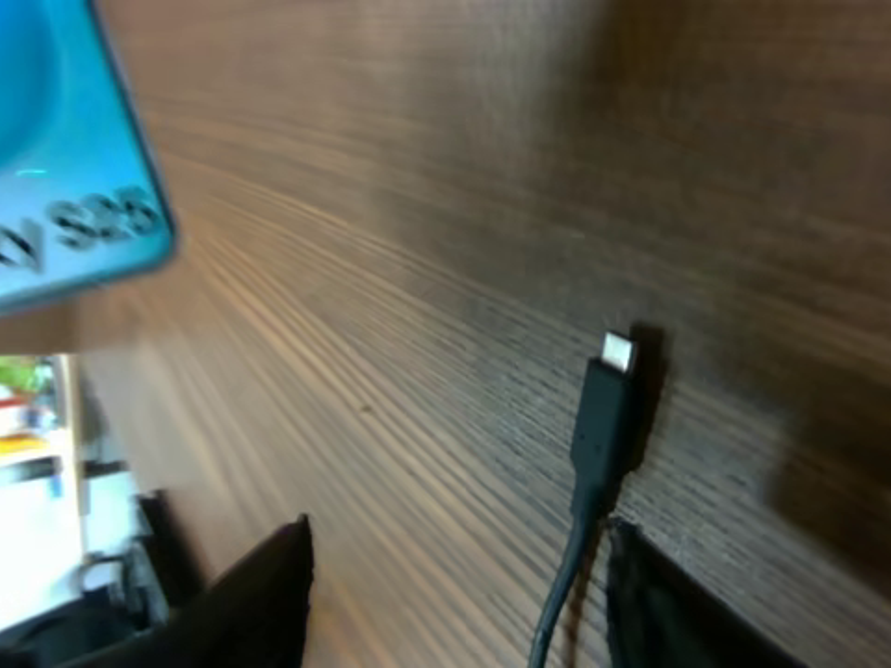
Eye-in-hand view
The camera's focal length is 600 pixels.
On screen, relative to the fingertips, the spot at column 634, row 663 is lower.
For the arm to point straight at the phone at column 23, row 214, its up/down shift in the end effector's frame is 4.6 cm up.
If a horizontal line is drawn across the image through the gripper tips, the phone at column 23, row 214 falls above it.
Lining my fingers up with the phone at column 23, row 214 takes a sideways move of 7.7 cm left.
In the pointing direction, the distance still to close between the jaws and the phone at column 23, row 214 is 3.2 cm.
